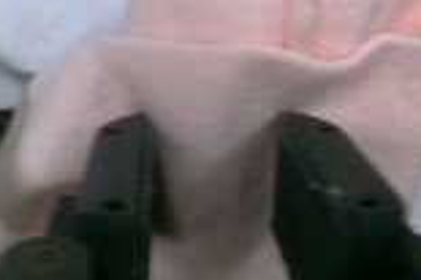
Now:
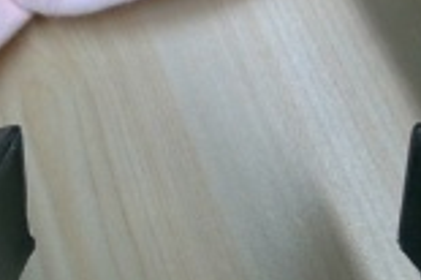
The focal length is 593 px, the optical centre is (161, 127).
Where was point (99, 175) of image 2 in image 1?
out of view
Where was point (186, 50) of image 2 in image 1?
out of view
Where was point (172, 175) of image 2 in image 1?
out of view
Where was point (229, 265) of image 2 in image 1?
out of view
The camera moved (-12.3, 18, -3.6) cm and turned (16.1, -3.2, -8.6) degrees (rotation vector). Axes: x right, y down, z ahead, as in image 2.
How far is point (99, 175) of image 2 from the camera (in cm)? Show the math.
In image 1: out of view, so can't triangulate
Depth ~ 15.3 cm
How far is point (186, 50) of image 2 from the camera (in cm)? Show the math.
In image 1: out of view, so can't triangulate
Depth ~ 15.8 cm
